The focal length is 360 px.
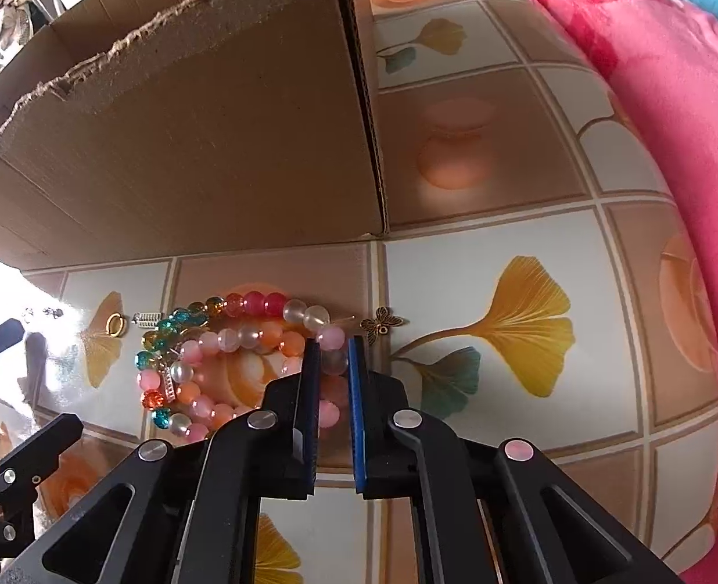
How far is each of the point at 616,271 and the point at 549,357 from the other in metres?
0.04

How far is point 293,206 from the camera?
0.406 ft

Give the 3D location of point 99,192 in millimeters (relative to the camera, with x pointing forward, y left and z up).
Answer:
(107, 99, 37)

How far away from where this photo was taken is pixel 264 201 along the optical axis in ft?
0.40

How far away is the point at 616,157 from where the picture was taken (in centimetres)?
12.8

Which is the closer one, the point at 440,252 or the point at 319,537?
the point at 319,537

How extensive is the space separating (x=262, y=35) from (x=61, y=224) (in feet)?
0.47

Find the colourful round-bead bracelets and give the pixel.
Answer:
(236, 347)

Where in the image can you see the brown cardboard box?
[190, 138]

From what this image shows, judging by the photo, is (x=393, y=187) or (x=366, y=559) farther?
(x=393, y=187)

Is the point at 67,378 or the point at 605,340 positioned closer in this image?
the point at 605,340

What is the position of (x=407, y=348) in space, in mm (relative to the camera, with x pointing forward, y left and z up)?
(130, -18, -21)

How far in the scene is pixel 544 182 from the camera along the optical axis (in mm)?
135

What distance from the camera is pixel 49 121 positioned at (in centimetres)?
6.9

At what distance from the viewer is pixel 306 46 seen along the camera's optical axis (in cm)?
6.4

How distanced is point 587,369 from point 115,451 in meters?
0.20

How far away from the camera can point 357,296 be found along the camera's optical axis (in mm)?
141

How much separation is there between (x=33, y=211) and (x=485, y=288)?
0.20 meters

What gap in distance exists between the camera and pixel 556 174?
13.4 centimetres
